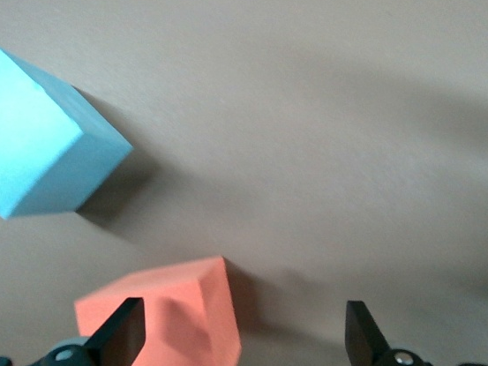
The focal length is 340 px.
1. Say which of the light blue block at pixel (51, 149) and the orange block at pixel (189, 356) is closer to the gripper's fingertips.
That would be the orange block.
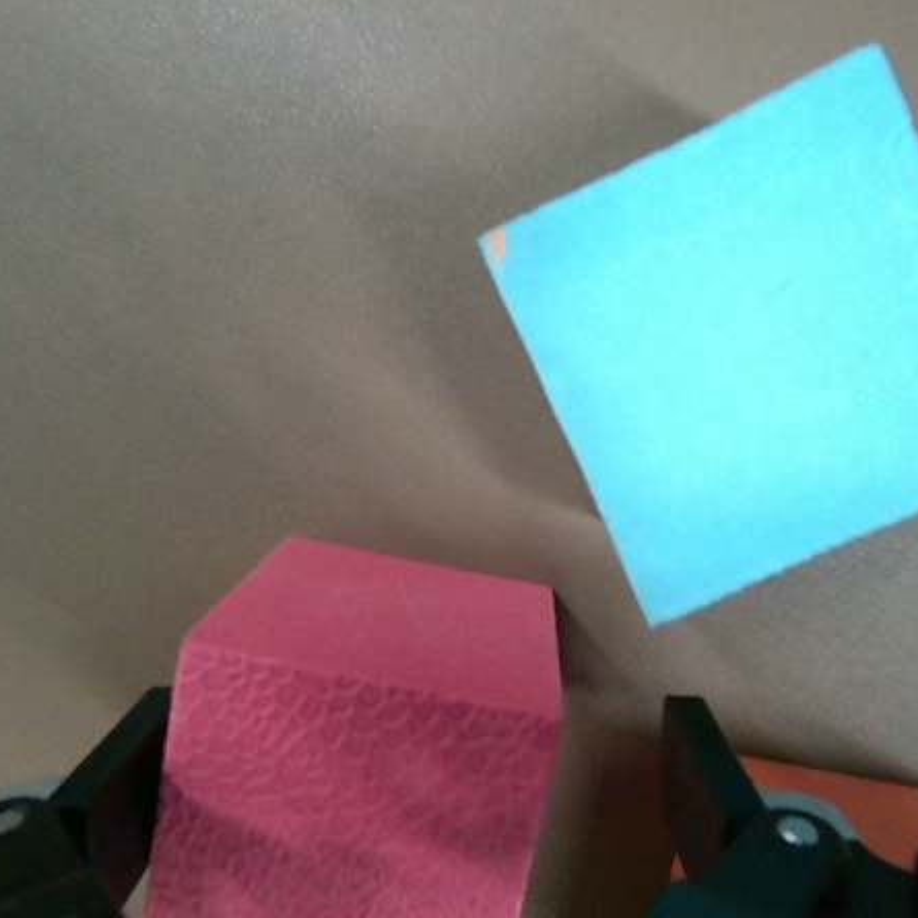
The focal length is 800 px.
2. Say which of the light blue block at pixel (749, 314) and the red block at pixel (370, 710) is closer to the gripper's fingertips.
That would be the red block.
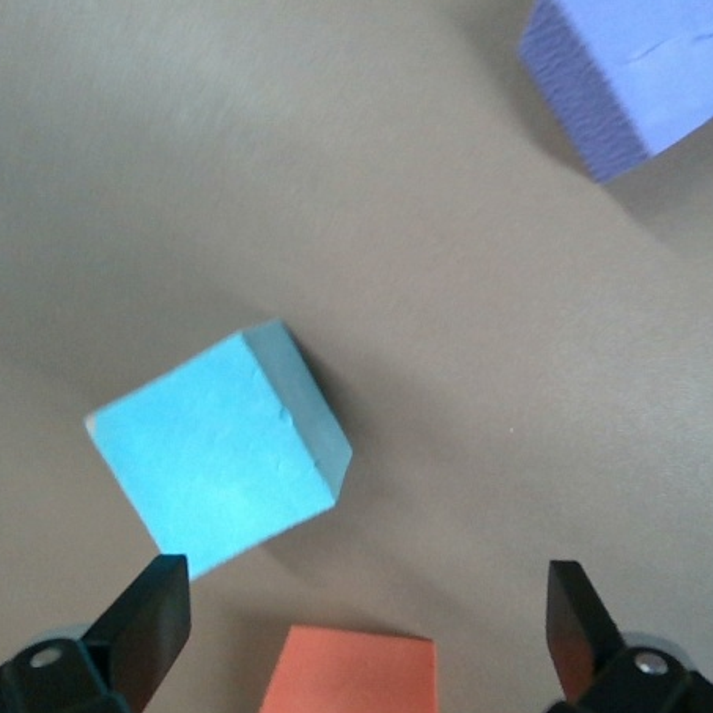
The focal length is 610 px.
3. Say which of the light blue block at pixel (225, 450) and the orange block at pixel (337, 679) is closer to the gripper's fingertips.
That would be the light blue block.
